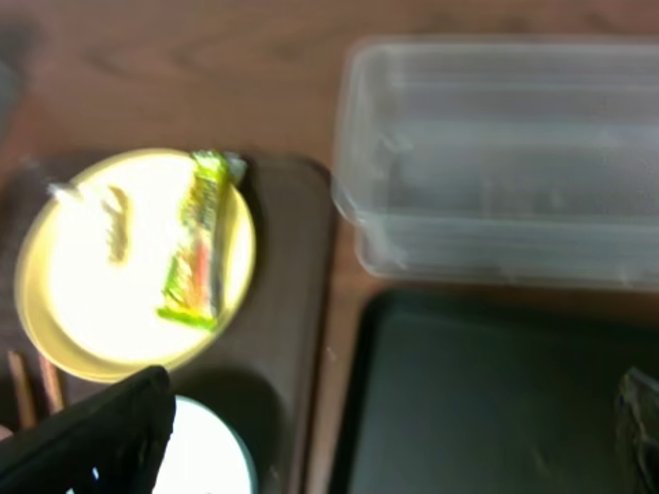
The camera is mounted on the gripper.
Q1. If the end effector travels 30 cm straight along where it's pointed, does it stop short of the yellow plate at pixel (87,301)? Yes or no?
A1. No

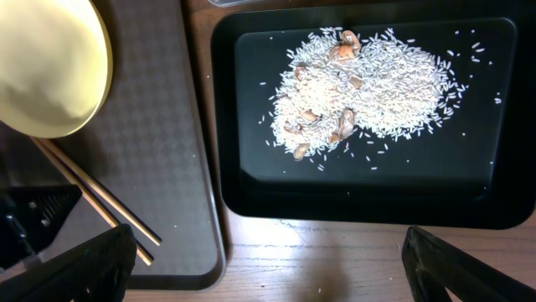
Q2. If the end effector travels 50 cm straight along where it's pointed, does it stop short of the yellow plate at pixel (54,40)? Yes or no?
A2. No

